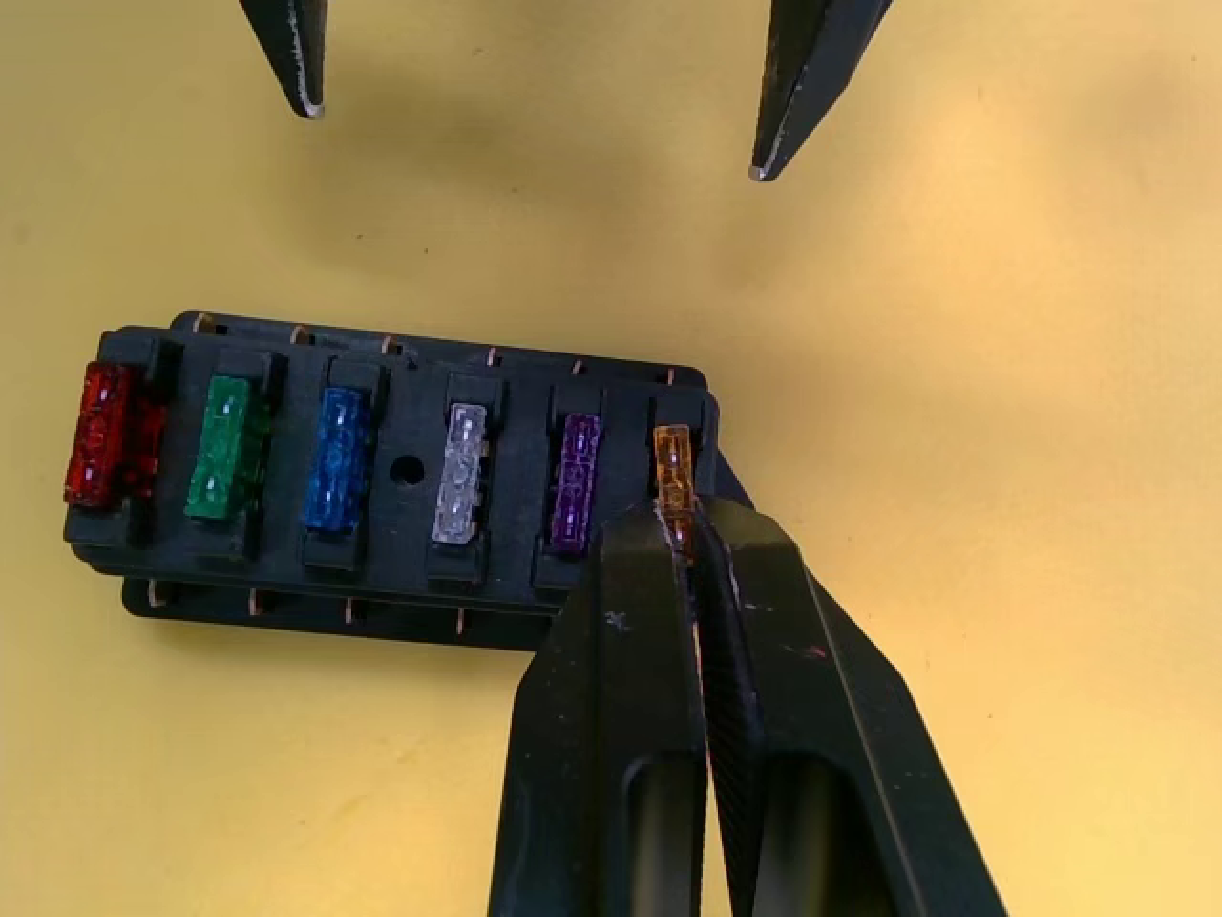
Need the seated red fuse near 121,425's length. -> 1.8 cm.
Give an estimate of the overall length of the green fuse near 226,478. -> 1.8 cm.
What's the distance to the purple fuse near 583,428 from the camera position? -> 10.2 cm.
